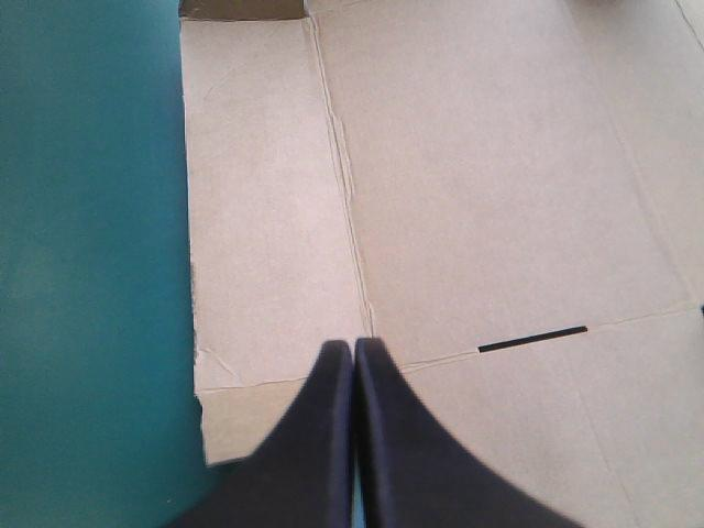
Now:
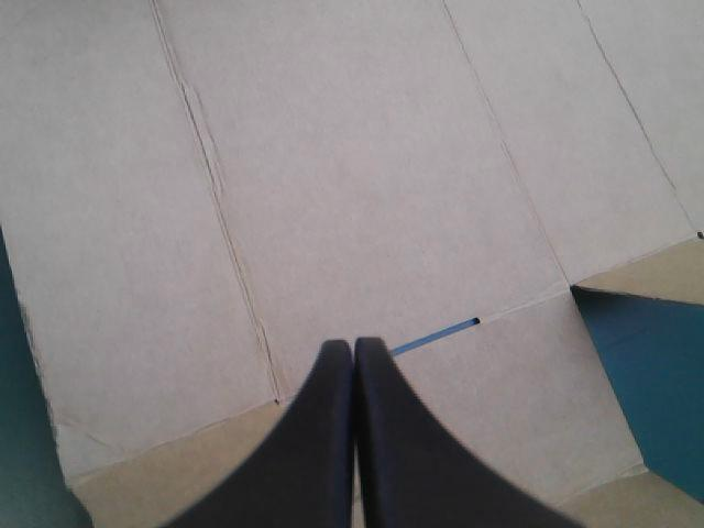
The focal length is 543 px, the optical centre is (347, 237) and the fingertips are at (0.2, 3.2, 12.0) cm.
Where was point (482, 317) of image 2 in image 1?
[591, 326]
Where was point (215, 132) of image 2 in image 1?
[352, 151]
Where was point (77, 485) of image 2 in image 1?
[201, 395]
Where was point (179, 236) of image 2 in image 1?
[311, 228]
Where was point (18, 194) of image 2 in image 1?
[202, 190]
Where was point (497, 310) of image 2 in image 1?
[609, 321]
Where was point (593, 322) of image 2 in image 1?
out of view
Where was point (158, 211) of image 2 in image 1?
[298, 208]
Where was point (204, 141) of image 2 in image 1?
[342, 158]
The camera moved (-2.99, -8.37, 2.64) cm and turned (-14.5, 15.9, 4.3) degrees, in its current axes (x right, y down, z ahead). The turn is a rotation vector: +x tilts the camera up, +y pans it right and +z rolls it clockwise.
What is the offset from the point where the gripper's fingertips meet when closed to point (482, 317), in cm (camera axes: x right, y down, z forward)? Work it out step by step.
Same point in image 1: (591, 326)
Lens distortion: small
Corrected for the turn = (591, 326) rotated by (14.5, -15.9, -4.3) degrees = (425, 174)
Shift in y = 174 - 317 = -143 px
Pixels from centre = 174 - 237 = -63 px
Depth = (focal length * move down - pixels from centre * move ahead) / shift = (543 * (-8.37) - (-63) * 2.64) / (-143) = (-4544.91 - (-166.32)) / (-143) = -4378.59 / (-143) = 30.6 cm
Right of the camera = (x - centre x) * depth / focal length = (482 - 347) * 30.6 / 543 = 7.6 cm
Down from the camera = (y - centre y) * depth / focal length = (317 - 237) * 30.6 / 543 = 4.5 cm
From the fingertips = (right, down, depth) - fingertips = (7.6, 4.5, 30.6) - (0.2, 3.2, 12.0) = (7.4, 1.3, 18.6) cm
Between the fingers? no
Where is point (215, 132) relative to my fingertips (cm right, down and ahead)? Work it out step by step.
Same point in image 1: (352, 151)
Lens distortion: small
Corrected for the turn = (352, 151) rotated by (14.5, -15.9, -4.3) degrees = (178, -1)
Shift in y = -1 - 132 = -133 px
Pixels from centre = -1 - 237 = -238 px
Depth = (focal length * move down - pixels from centre * move ahead) / shift = (543 * (-8.37) - (-238) * 2.64) / (-133) = (-4544.91 - (-628.32)) / (-133) = -3916.59 / (-133) = 29.4 cm
Right of the camera = (x - centre x) * depth / focal length = (215 - 347) * 29.4 / 543 = -7.1 cm
Down from the camera = (y - centre y) * depth / focal length = (132 - 237) * 29.4 / 543 = -5.7 cm
From the fingertips = (right, down, depth) - fingertips = (-7.1, -5.7, 29.4) - (0.2, 3.2, 12.0) = (-7.3, -8.9, 17.4) cm
Between the fingers? no
